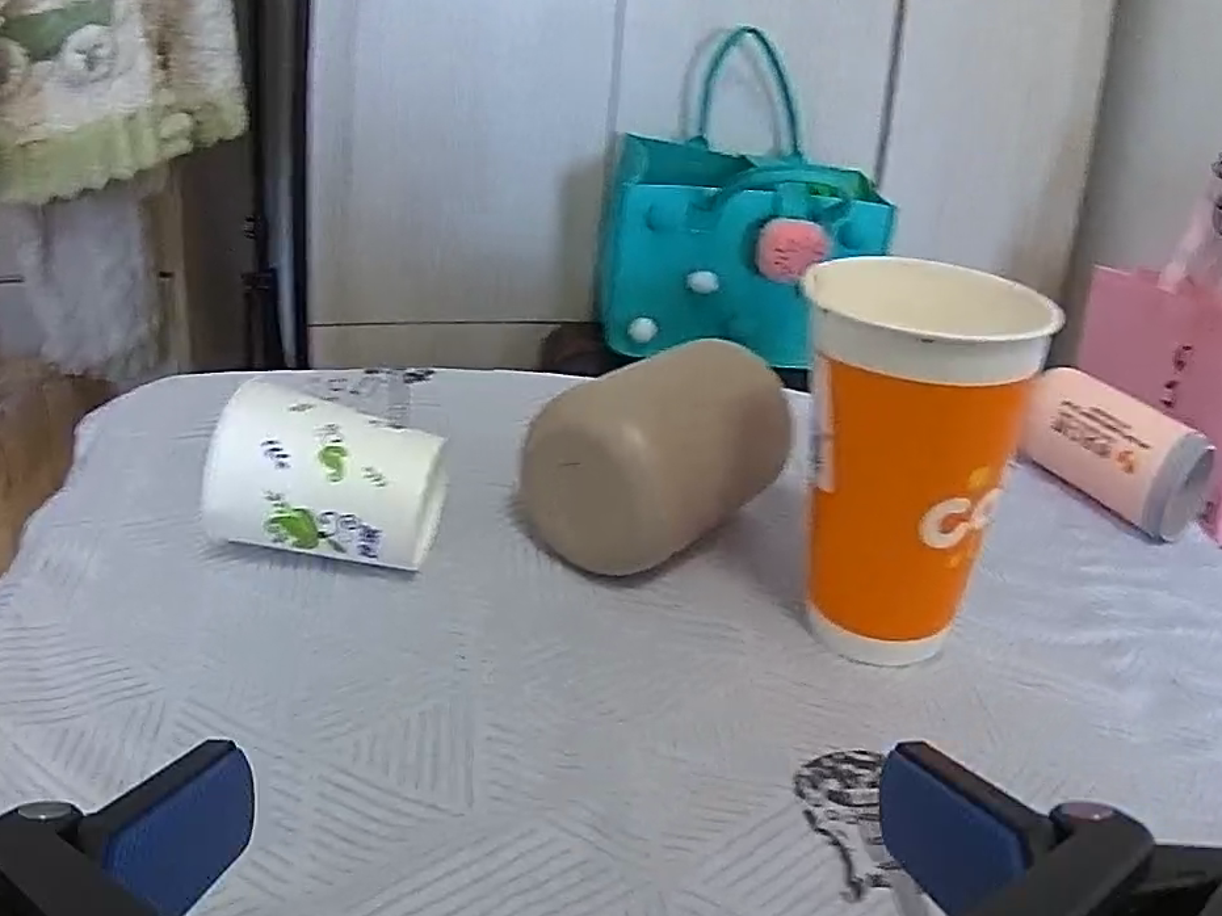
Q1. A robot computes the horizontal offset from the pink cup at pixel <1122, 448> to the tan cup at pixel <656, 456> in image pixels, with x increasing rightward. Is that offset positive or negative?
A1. negative

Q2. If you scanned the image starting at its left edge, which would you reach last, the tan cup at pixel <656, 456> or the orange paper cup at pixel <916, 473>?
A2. the orange paper cup

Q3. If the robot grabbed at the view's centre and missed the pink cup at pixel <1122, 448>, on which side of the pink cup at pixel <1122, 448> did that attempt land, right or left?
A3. left

